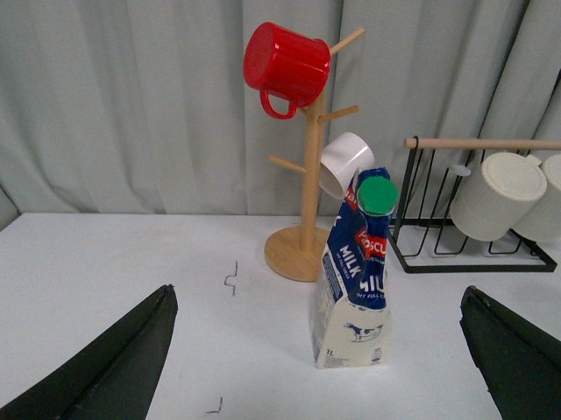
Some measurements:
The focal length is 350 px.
Q1. To shrink the gap between the cup and the green cap at pixel [377, 192], which way in the picture should the cup be slid, right or left?
A. right
B. left
A1. A

Q2. Going straight to the green cap at pixel [377, 192] from the cup, does the wrist move toward the image's right or left side?
A. right
B. left
A2. A

